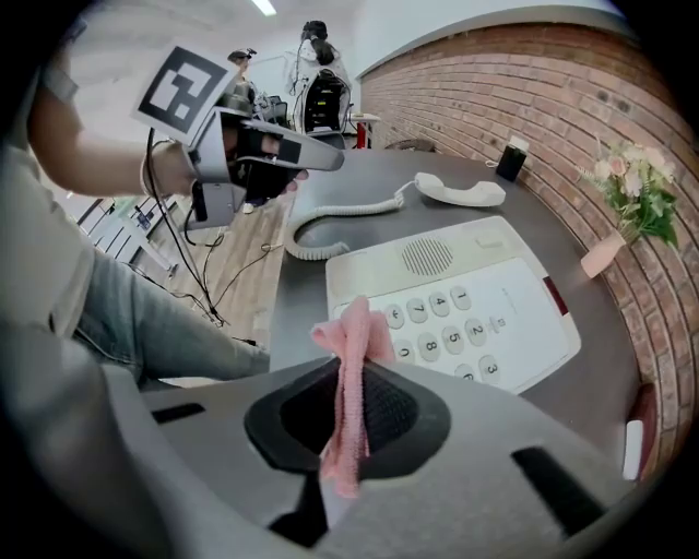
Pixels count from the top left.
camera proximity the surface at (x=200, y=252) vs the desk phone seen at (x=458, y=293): the desk phone seen at (x=458, y=293)
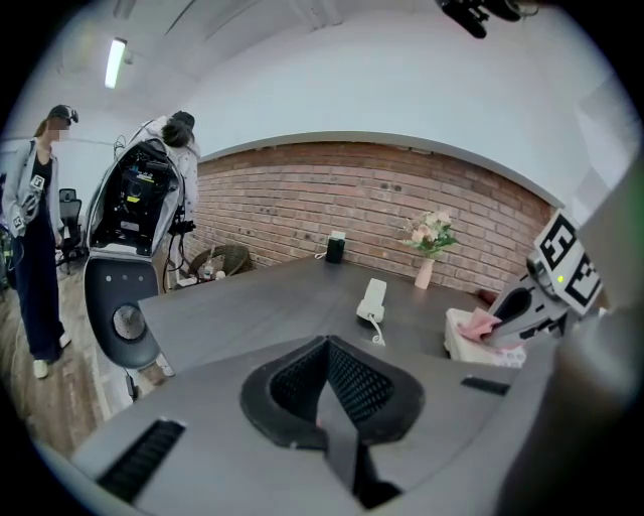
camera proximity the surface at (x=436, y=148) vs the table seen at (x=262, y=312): the table seen at (x=262, y=312)
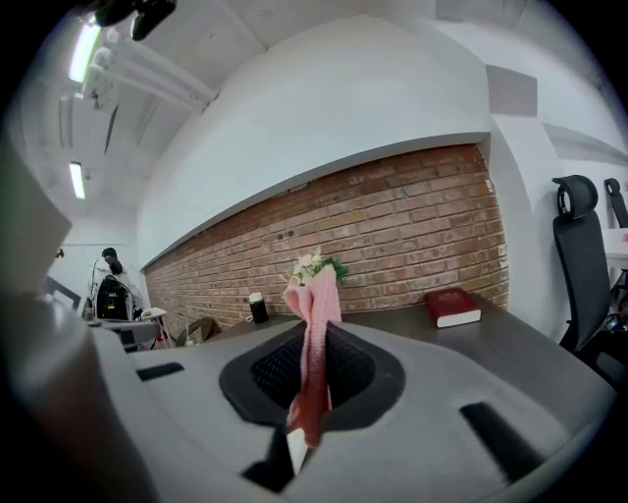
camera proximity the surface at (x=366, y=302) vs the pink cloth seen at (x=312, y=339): the pink cloth seen at (x=312, y=339)
